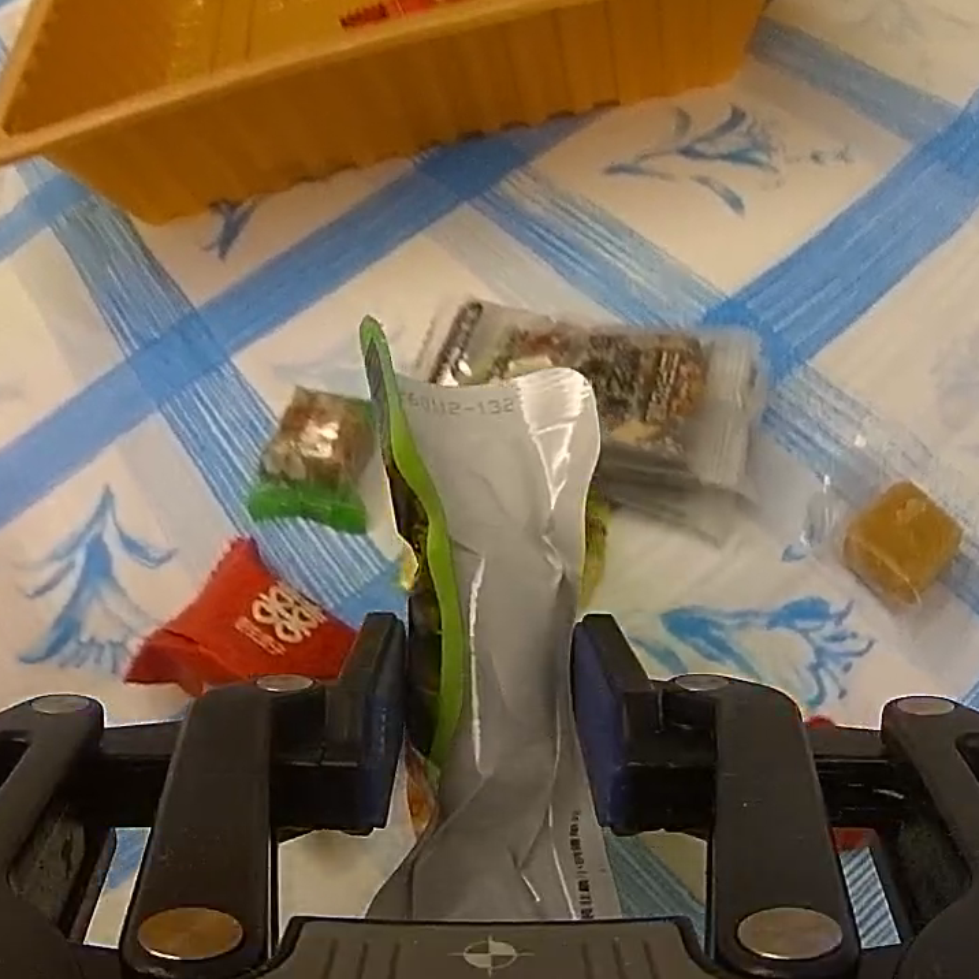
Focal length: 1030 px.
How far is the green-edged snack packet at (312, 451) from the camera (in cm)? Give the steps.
Actual size ≈ 3.3 cm
Opposite edges: (305, 519), (320, 391)
Apparent size = sqrt((320 - 305)^2 + (519 - 391)^2) = 129 px
Depth = focal length * actual size / apparent size = 1030 * 3.3 / 129 = 26.3 cm
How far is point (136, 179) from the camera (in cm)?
31.8
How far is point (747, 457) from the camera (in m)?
0.239
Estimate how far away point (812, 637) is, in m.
0.207
